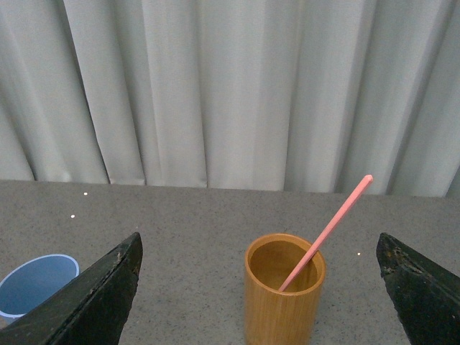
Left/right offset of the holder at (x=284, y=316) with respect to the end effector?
I'd say 4.4 cm to the right.
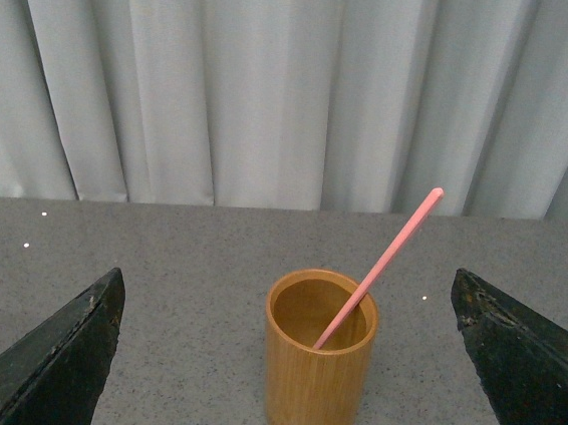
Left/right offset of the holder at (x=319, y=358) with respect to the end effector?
I'd say 3.9 cm to the right.
